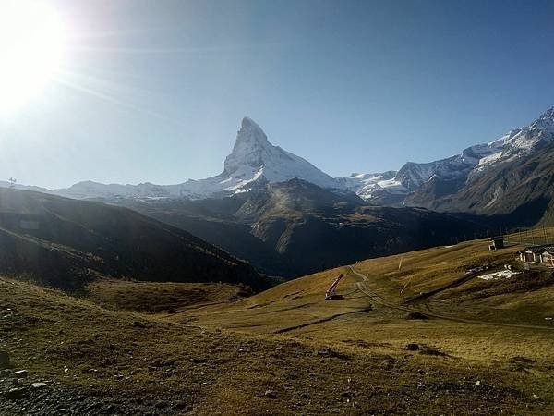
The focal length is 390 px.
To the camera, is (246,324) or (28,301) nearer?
(28,301)

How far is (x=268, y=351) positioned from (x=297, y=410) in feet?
40.0

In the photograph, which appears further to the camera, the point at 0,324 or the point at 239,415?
the point at 0,324

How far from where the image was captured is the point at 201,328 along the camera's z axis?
4016 cm

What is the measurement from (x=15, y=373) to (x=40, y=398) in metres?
3.34

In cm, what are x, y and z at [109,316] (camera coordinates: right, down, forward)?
(-1489, 964, 3459)

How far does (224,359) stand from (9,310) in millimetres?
16884

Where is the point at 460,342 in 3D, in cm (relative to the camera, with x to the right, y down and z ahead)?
(2563, 1879, 5444)

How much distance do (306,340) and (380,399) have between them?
20706 millimetres

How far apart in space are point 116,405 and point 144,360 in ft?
23.0

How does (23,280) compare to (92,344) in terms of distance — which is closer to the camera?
(92,344)

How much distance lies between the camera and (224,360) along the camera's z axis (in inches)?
1109

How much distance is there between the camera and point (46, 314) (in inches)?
1227

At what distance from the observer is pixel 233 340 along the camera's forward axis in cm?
3478

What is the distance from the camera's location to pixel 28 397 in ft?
60.4

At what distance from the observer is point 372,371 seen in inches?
1144

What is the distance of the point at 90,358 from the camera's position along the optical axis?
24.5 meters

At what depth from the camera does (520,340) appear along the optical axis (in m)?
55.8

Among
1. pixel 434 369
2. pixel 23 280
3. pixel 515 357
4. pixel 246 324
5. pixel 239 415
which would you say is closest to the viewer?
pixel 239 415

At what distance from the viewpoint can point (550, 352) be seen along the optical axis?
155 feet

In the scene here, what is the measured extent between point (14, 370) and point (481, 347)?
169ft

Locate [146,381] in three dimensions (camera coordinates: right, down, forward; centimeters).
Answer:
(-732, 969, 2180)

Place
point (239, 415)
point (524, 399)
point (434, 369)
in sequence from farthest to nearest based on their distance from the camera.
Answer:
point (434, 369), point (524, 399), point (239, 415)
